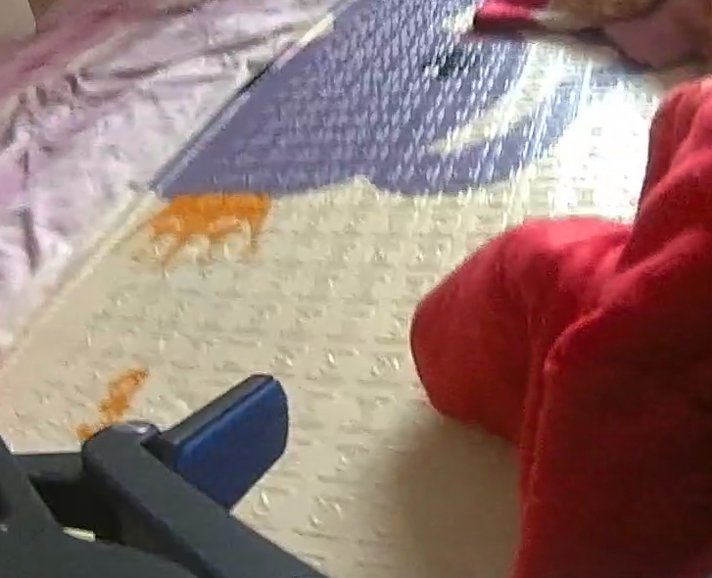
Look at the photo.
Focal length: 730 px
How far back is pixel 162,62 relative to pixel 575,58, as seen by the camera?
Depth difference is 11.3 inches.
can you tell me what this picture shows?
a dark gripper with a blue tip is over a cream textured mat with purple and orange designs, with a bunched red cloth on the right and pale pink fabric on the left.
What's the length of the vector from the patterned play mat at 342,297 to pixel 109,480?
Straight line: 10.8 inches.
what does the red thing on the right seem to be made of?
it looks like it's made of soft, fuzzy fabric.
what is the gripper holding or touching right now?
nothing that i can see
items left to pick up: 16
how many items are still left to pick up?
there are 16 items left to pick up.
